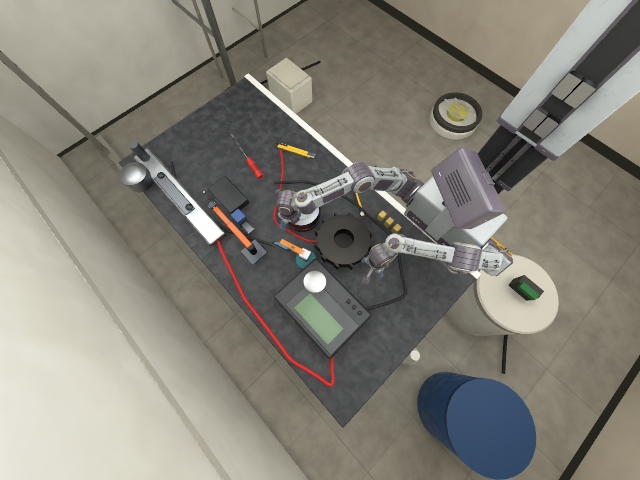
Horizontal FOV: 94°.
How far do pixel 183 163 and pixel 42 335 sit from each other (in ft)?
3.454

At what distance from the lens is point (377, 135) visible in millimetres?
2771

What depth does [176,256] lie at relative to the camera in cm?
238.8

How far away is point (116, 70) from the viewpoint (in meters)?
2.588

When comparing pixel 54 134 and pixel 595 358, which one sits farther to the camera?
pixel 54 134

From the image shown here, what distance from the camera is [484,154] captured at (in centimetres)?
78.9

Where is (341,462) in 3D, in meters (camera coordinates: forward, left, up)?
(1.916, -0.138, -1.427)

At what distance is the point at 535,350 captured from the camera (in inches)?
84.06

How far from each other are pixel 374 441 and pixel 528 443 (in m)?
0.877

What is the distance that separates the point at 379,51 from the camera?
313.1cm

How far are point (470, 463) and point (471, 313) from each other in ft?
2.593

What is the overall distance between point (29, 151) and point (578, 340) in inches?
164.24

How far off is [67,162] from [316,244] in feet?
8.776

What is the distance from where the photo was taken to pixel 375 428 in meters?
1.978

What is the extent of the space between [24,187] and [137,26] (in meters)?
1.719

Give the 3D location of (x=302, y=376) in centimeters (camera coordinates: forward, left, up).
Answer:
(131.1, 7.7, -59.9)

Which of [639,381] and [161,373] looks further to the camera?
[639,381]

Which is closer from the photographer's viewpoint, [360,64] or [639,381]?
[639,381]

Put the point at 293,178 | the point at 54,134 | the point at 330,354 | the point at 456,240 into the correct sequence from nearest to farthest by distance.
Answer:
the point at 456,240, the point at 330,354, the point at 293,178, the point at 54,134

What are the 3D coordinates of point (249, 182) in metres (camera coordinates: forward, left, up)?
(1.640, 0.387, 0.316)

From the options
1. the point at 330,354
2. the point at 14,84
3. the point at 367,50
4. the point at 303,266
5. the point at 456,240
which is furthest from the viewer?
the point at 367,50

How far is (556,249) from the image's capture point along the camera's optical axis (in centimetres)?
238.8

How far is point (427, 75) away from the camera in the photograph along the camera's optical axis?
301.5 centimetres
